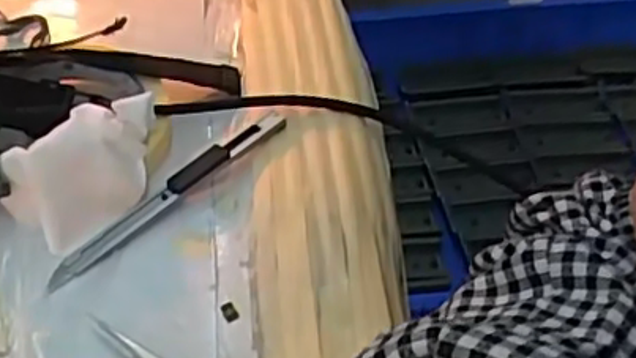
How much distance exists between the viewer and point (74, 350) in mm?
348

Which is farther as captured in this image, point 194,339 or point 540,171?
point 540,171

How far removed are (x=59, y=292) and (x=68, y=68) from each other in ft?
0.427

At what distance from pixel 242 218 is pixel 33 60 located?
13.5cm

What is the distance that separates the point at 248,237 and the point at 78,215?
3.02 inches

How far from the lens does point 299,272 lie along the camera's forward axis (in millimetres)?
381

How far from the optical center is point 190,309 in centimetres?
37.3

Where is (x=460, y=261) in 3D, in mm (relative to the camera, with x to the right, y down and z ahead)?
(120, 70, 760)

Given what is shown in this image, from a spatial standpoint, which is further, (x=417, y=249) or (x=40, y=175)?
(x=417, y=249)

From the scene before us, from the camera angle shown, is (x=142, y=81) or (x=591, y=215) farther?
(x=142, y=81)

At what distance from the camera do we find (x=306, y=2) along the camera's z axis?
51.2 centimetres

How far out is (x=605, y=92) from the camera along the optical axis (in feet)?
3.014

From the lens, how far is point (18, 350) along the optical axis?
346 millimetres

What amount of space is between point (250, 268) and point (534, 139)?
1.782 feet

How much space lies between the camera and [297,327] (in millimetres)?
366

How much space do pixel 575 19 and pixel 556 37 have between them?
2.7 centimetres

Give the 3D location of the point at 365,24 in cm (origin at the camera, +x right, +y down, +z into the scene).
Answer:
(4.7, -15.6, 89.5)

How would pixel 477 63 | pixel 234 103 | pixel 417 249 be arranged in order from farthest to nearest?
pixel 477 63 → pixel 417 249 → pixel 234 103

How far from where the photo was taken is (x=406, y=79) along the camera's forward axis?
907 mm

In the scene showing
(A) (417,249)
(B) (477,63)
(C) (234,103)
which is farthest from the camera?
(B) (477,63)

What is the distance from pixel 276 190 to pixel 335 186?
0.090 ft

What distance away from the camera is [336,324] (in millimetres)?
370

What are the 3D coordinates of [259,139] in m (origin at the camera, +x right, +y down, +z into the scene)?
(-0.028, -0.019, 0.430)
